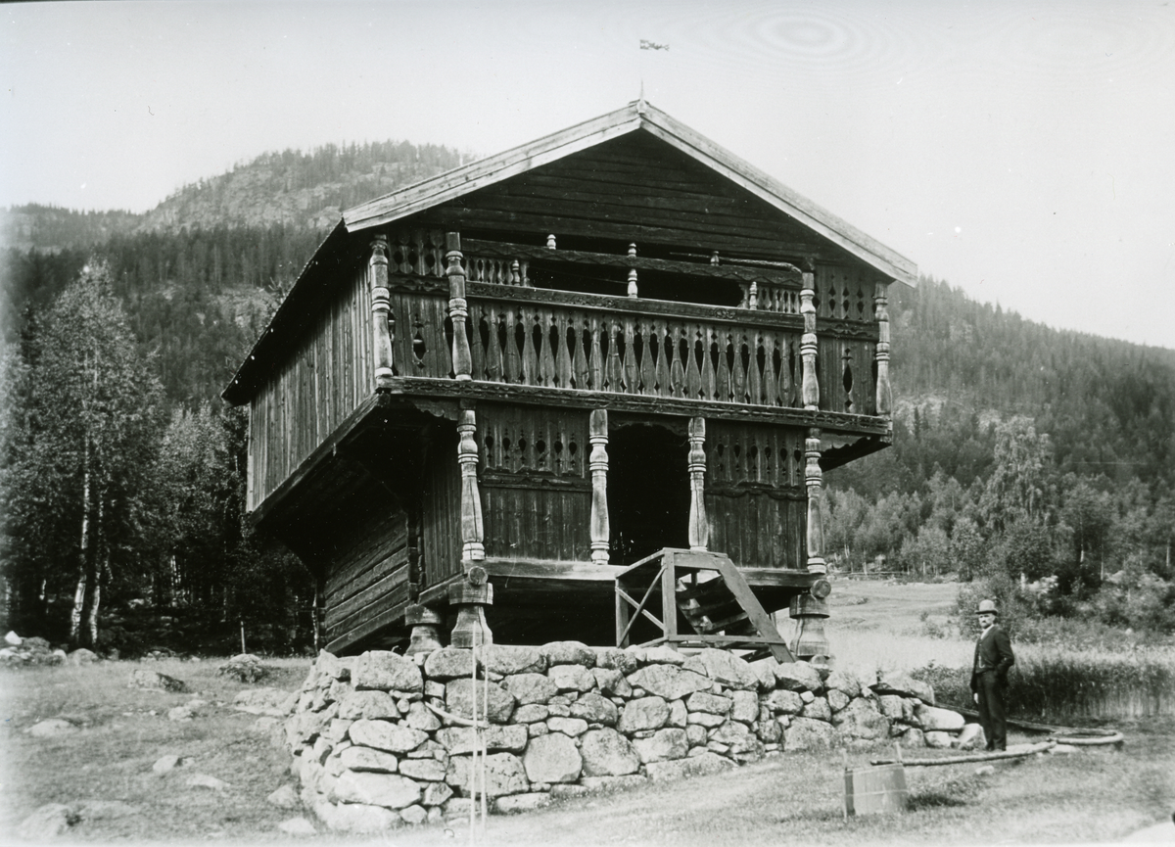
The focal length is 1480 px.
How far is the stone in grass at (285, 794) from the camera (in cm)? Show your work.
Edges: (266, 799), (299, 799)
Actual size ≈ 35.7 cm
Size in the image = 299 − 266 = 33 px
Distance from the camera = focal length × actual size ÷ size in the image = 1480 × 35.7 ÷ 33 = 1601.1 cm
